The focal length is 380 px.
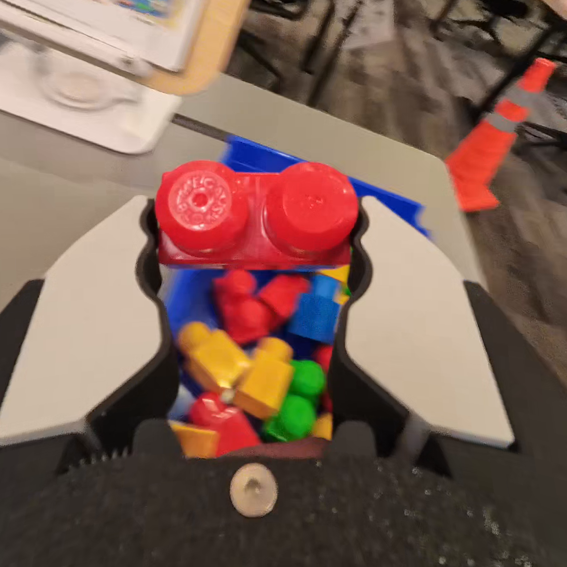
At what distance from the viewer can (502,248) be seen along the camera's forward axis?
6.251 ft

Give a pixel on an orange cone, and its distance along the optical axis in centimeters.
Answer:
(502, 136), 162.2 centimeters

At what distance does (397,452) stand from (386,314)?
0.98 inches

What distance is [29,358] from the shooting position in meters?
0.070

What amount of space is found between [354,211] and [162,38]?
314 mm

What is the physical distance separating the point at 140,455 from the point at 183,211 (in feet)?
0.205

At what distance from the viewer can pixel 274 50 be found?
223.9 cm

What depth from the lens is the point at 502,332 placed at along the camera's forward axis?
0.268 feet

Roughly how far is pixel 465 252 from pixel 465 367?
0.538 metres

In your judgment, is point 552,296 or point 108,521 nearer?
point 108,521

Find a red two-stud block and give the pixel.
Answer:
(254, 217)

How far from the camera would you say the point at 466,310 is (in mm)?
86

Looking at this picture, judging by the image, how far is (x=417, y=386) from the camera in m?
0.071

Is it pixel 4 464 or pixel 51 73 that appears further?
pixel 51 73

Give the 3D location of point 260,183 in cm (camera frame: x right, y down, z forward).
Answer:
(-0.7, -3.2, 11.6)

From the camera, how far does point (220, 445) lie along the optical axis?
278 millimetres

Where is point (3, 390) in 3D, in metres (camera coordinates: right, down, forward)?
(-0.048, 0.017, 0.065)

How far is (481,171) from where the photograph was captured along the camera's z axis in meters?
1.780

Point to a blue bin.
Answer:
(384, 195)
